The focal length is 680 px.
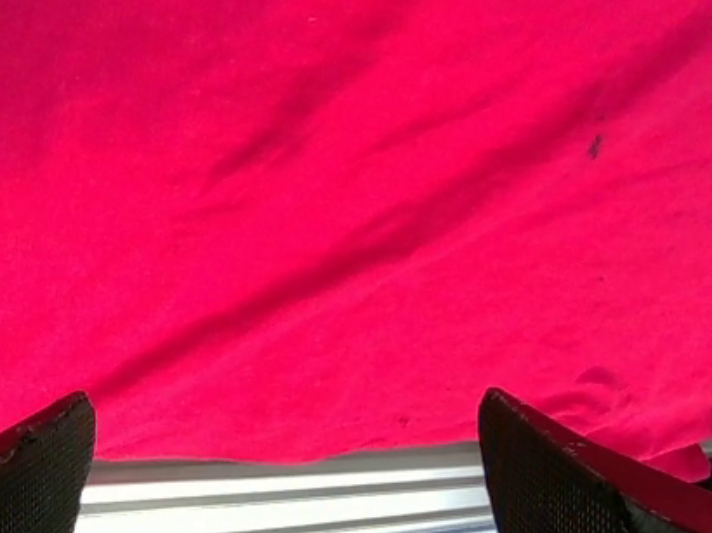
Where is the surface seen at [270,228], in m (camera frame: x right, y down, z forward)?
(-0.030, -0.013, 0.233)

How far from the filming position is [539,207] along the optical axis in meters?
0.29

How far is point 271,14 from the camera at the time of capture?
19.4cm

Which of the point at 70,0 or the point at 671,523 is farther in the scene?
the point at 70,0

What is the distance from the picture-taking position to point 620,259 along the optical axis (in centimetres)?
33.5

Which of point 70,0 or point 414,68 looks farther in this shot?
point 414,68

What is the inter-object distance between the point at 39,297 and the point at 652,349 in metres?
0.33

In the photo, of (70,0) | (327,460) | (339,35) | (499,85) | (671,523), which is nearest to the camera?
(671,523)

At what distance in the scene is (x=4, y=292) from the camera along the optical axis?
0.20m

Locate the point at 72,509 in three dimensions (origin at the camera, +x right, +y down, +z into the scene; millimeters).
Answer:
(-56, 48, 126)

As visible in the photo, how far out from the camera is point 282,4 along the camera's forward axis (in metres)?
0.19

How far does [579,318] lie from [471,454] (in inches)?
3.91

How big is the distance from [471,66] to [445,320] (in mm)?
113

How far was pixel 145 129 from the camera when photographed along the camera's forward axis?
0.19 meters

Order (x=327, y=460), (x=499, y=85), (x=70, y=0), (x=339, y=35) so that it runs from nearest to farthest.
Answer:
(x=70, y=0) < (x=339, y=35) < (x=499, y=85) < (x=327, y=460)

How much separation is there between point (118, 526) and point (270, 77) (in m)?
0.21

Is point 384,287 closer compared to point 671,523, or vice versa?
point 671,523

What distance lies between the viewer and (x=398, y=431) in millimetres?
334

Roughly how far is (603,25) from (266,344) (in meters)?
0.17

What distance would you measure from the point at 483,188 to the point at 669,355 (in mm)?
212

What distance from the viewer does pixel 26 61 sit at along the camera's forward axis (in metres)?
0.17

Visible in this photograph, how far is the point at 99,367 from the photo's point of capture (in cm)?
23.2

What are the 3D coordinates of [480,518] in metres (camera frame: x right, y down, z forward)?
(0.080, 0.162, 0.432)
